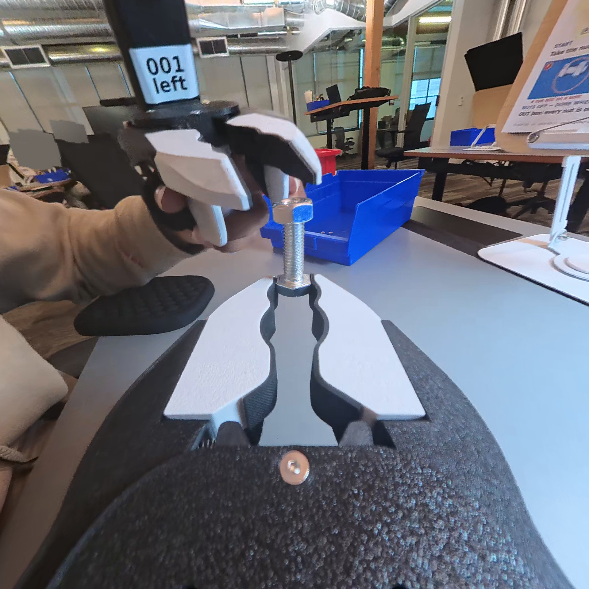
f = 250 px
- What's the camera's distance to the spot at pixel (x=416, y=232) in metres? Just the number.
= 0.50
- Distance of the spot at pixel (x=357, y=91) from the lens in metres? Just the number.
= 2.83
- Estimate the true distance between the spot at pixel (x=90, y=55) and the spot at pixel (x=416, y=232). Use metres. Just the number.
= 7.29
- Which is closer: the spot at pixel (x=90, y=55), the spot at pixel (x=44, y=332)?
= spot at pixel (x=44, y=332)
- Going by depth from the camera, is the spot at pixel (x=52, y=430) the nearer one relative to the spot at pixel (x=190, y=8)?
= Yes
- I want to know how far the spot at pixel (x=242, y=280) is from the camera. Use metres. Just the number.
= 0.41
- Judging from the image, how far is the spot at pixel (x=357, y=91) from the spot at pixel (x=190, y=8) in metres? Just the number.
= 3.34
